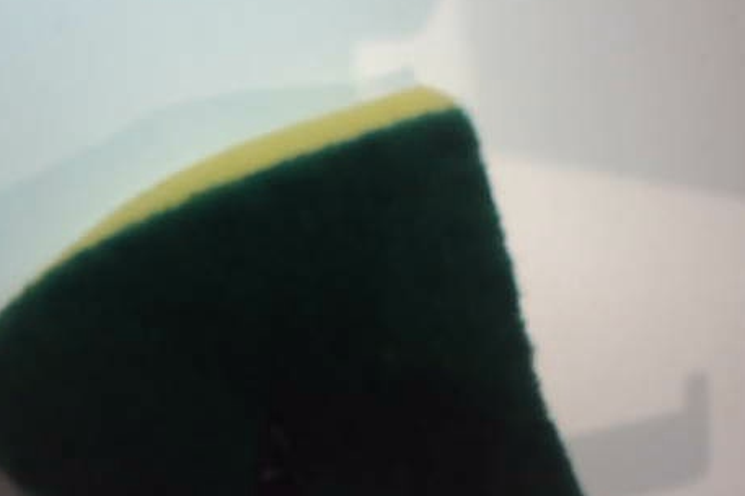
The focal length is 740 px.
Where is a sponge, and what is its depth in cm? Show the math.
Location: (299, 309)
Edges: (13, 481), (520, 320)
Apparent size = sqrt((520 - 13)^2 + (481 - 320)^2) = 532 px
Real size: about 5.8 cm
Depth = focal length * real size / apparent size = 740 * 5.8 / 532 = 8.1 cm
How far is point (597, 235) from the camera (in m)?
0.126
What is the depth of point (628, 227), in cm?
12.8
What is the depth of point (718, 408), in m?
0.135
